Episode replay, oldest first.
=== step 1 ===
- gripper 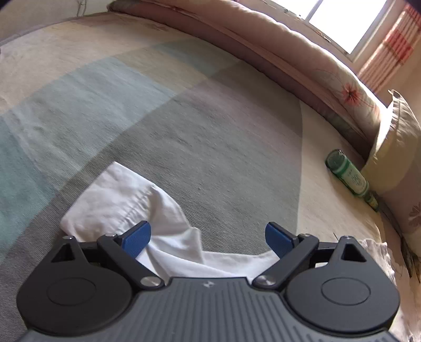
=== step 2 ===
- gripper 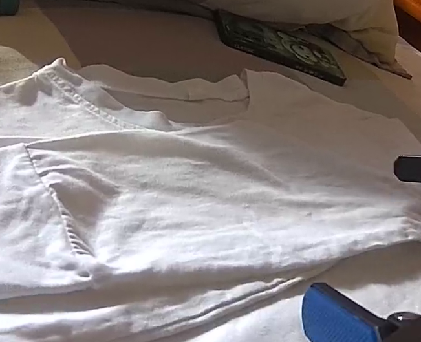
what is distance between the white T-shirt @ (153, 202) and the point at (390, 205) 7.3 in
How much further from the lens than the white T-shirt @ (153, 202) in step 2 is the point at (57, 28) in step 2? 4.9 in behind.
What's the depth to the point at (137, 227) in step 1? It's about 4.9 in away.
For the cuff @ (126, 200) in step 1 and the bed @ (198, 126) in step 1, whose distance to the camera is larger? Probably the bed.
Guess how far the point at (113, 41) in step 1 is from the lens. Depth: 13.9 in.
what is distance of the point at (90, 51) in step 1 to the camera I'd estimate 11.5 in.
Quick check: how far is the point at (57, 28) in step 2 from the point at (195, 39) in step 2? 5.7 in
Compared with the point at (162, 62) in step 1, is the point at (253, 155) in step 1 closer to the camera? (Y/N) Y.
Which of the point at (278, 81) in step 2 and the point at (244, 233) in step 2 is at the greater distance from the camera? That would be the point at (278, 81) in step 2.
